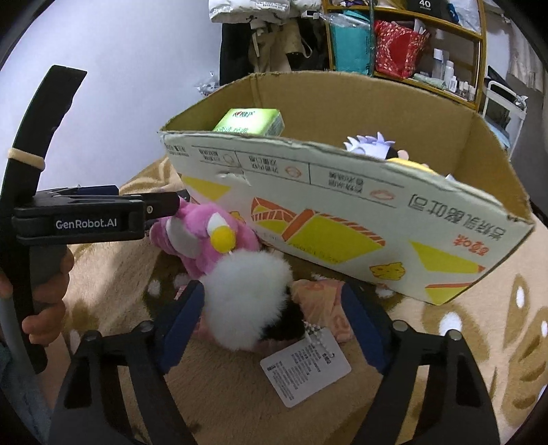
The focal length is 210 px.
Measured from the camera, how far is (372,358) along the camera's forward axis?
0.065 m

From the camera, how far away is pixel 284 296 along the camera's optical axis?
10.3 cm

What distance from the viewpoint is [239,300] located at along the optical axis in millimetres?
101

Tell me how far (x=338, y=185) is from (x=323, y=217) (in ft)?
0.090

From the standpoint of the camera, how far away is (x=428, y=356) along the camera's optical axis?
0.052 m

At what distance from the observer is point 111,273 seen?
7.85 inches

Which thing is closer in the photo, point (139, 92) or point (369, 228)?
point (369, 228)

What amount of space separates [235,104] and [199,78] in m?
1.029

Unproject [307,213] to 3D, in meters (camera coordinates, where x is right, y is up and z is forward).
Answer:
(0.019, 0.008, 0.121)

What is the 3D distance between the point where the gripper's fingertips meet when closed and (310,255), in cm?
4.4

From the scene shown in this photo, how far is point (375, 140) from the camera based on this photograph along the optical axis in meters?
0.165

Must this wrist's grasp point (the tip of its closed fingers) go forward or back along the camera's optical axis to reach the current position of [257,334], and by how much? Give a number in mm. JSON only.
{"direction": "back", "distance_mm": 31}

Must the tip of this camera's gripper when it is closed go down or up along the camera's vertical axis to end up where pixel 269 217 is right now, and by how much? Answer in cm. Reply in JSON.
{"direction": "up", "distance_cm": 4.3}

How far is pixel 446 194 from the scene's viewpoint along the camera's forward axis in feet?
0.205

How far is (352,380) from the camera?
0.364 feet

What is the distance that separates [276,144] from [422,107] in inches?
6.47

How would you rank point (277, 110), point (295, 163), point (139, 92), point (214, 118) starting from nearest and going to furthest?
point (295, 163) → point (277, 110) → point (214, 118) → point (139, 92)

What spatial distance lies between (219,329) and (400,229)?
0.107 m

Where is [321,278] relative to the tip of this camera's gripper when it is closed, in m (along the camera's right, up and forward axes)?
(0.038, -0.006, 0.037)

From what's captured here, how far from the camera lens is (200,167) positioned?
13.7 cm

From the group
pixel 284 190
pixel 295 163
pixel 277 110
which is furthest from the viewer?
pixel 277 110

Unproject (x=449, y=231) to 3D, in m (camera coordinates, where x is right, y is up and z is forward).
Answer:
(0.083, -0.002, 0.074)

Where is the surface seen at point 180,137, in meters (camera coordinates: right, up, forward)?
(-0.059, 0.057, 0.116)

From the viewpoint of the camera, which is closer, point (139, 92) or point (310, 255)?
point (310, 255)

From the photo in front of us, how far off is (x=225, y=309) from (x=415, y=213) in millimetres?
103

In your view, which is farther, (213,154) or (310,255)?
(310,255)

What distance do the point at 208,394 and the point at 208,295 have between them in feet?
0.294
